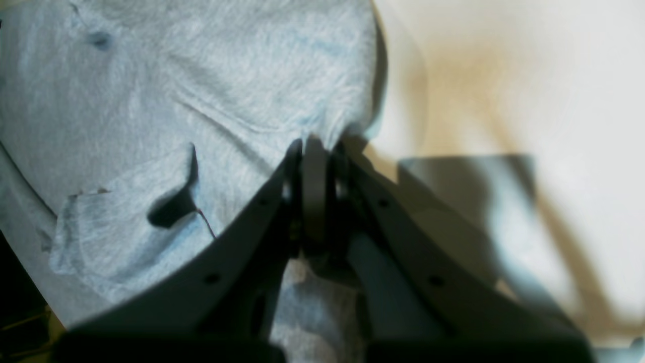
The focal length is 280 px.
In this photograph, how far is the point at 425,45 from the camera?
4.05 inches

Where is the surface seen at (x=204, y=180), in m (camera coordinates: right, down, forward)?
(-0.063, -0.001, 0.146)

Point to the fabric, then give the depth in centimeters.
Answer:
(202, 101), 14.5 centimeters

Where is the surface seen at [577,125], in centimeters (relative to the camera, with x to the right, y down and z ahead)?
(7.9, -1.8, 8.5)

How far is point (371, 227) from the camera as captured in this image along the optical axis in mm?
79

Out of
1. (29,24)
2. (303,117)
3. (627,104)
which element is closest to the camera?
(627,104)

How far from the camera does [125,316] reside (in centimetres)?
4.7

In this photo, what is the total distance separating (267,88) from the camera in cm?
13.0

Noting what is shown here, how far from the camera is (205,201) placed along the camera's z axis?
0.481 feet

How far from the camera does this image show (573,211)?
0.088m

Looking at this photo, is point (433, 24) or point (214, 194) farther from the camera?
point (214, 194)

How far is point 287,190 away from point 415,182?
0.175 feet

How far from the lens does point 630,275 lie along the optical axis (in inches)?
3.29

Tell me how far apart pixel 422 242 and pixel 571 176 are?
60 millimetres

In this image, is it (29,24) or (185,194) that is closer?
(185,194)

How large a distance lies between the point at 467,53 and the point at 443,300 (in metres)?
0.086

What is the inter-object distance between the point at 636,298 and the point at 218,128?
0.567ft

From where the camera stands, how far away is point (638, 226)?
8.1 centimetres
